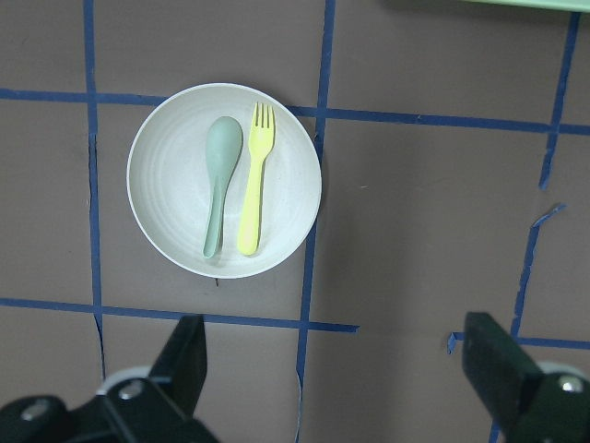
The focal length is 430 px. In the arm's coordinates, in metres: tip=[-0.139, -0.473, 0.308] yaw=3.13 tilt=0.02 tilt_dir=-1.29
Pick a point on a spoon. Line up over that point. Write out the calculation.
Spoon: at (224, 136)
Going straight down, the gripper lands at: (321, 202)
Gap right in the image ≈ -0.097 m
Gap up in the image ≈ 0.071 m
Image right, in the arm's axes = (cos(yaw), sin(yaw)) = (cos(3.13), sin(3.13)) = (-1.000, 0.012)
Image up, in the arm's axes = (-sin(yaw), cos(yaw)) = (-0.012, -1.000)
Move = gap right × image right + gap up × image up = -0.097 × (-1.000, 0.012) + 0.071 × (-0.012, -1.000) = (0.096, -0.072) m
Goal = tip + move = (-0.139, -0.473) + (0.096, -0.072) = (-0.043, -0.545) m
Distance to move = √(0.096² + (-0.072)²) = 0.120 m
Lined up already (within 0.02 m)? 0.120 ≥ 0.02, so no
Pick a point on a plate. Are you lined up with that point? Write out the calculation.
Plate: at (167, 168)
Going straight down, the gripper lands at: (321, 202)
Gap right in the image ≈ -0.159 m
Gap up in the image ≈ 0.038 m
Image right, in the arm's axes = (cos(yaw), sin(yaw)) = (cos(3.13), sin(3.13)) = (-1.000, 0.012)
Image up, in the arm's axes = (-sin(yaw), cos(yaw)) = (-0.012, -1.000)
Move = gap right × image right + gap up × image up = -0.159 × (-1.000, 0.012) + 0.038 × (-0.012, -1.000) = (0.159, -0.040) m
Goal = tip + move = (-0.139, -0.473) + (0.159, -0.040) = (0.020, -0.513) m
Distance to move = √(0.159² + (-0.040)²) = 0.164 m
Lined up (within 0.02 m)? 0.164 ≥ 0.02, so no
